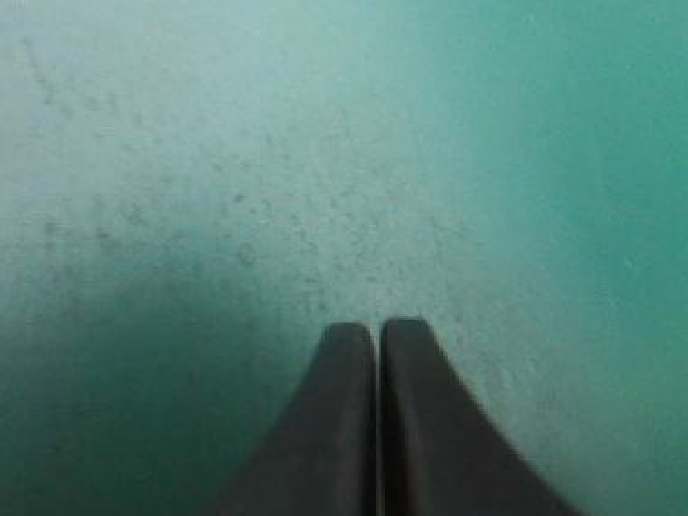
Prompt: Distance, the spot at pixel (142,182) to the spot at pixel (207,393)?
[A] 1cm
[B] 4cm
[C] 2cm
[D] 9cm
Response: D

Prompt: The spot at pixel (427,69) and the spot at pixel (324,420): distance?
[A] 42cm
[B] 78cm
[C] 23cm
Response: A

Prompt: How far back from the lens is the spot at pixel (207,393)?
[A] 20cm
[B] 35cm
Response: B

